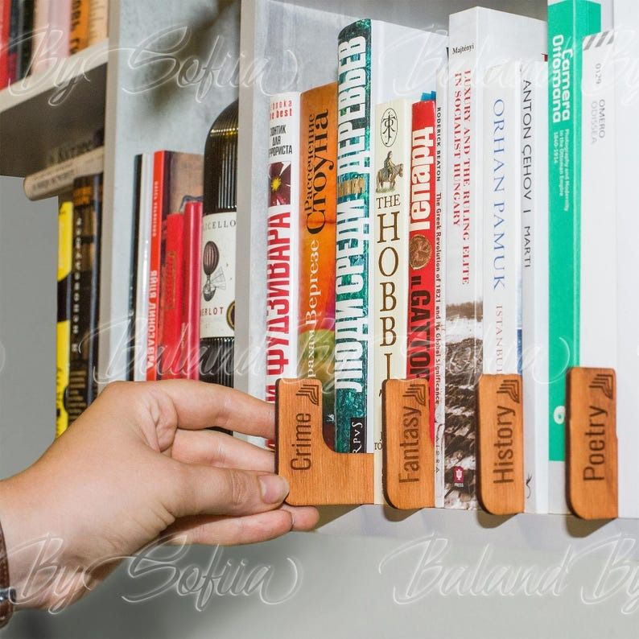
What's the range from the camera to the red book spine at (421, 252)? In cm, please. 67.8 centimetres.
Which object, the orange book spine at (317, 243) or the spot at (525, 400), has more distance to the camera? The orange book spine at (317, 243).
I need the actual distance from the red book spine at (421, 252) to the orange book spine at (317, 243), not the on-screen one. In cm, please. 7.9 centimetres.
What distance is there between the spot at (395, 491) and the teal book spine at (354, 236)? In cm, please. 13.8 centimetres.
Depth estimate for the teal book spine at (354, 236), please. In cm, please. 70.5 centimetres.
